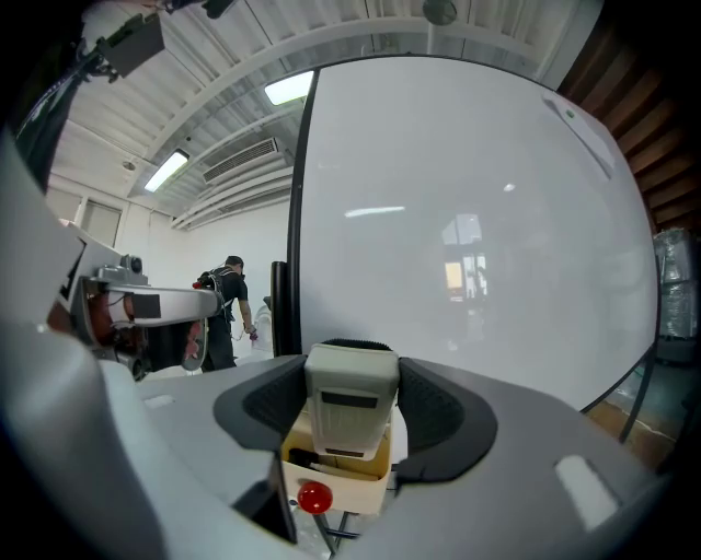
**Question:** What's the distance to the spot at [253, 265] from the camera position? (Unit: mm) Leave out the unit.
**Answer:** 2286

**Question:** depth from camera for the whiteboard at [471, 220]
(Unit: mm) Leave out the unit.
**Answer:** 182

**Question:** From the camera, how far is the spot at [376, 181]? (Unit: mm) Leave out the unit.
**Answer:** 207

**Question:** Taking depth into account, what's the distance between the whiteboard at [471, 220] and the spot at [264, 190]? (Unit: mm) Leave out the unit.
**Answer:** 2580

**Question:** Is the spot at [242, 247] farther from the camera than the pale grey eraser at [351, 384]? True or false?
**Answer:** True.

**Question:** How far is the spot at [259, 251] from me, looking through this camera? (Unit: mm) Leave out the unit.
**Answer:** 2295

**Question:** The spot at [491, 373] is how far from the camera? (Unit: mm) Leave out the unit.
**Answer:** 163

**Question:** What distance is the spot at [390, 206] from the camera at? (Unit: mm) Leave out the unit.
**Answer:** 201

